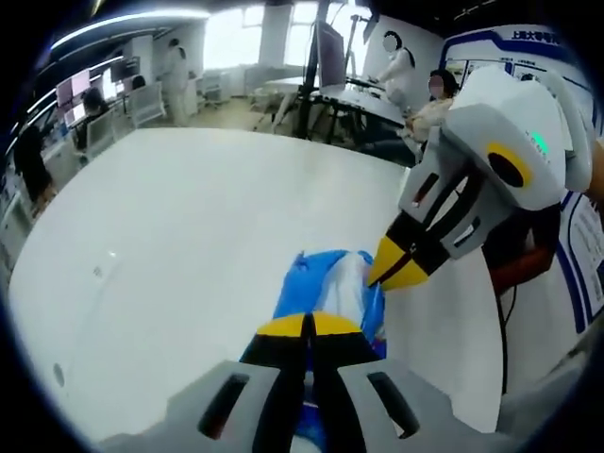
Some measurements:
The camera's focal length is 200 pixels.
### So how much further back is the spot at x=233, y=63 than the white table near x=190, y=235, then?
289.5cm.

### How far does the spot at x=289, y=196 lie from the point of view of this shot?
30.6cm.

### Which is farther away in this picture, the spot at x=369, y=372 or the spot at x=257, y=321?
The spot at x=257, y=321.

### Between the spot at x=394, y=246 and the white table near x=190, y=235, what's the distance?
23.8cm.

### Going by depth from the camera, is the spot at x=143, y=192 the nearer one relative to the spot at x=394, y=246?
Nope.

